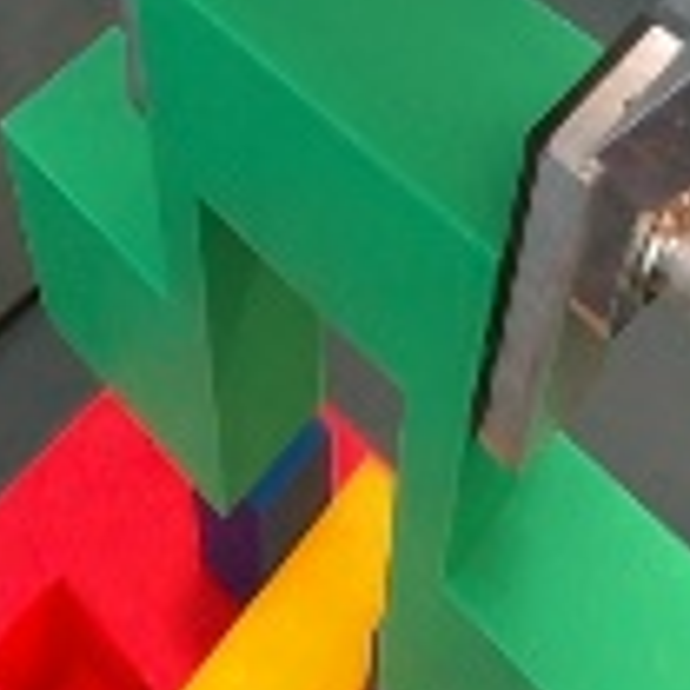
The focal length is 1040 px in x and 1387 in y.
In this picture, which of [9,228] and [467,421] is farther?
[9,228]

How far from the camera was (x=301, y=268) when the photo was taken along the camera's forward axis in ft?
0.501

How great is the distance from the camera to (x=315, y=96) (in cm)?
13.4

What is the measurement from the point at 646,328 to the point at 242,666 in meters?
0.248

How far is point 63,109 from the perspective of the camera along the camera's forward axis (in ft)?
0.716

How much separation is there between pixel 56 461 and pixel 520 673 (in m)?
0.230

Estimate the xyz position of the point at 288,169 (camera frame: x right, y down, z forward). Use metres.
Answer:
(-0.008, -0.018, 0.143)

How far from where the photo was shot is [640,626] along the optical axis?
16.7 cm

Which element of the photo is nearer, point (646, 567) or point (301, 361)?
point (646, 567)

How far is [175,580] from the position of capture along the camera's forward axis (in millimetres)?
333

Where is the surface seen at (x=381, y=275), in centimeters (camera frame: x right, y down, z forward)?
(0.5, -0.7, 13.9)

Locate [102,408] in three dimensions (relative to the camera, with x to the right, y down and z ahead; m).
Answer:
(-0.086, 0.017, 0.365)

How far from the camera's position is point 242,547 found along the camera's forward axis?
30.4 centimetres

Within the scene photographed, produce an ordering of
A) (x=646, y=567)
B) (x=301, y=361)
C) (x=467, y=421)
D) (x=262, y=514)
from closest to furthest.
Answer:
(x=467, y=421) < (x=646, y=567) < (x=301, y=361) < (x=262, y=514)

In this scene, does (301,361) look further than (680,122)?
Yes

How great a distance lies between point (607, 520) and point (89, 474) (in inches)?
8.65

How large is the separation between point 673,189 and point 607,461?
336 millimetres

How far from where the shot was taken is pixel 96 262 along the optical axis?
8.29 inches

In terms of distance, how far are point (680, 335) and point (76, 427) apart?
26.1cm

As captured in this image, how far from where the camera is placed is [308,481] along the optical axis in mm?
299

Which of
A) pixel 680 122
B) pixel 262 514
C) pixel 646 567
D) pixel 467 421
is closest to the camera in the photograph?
pixel 680 122

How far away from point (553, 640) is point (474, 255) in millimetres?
63

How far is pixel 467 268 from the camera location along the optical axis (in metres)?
0.125
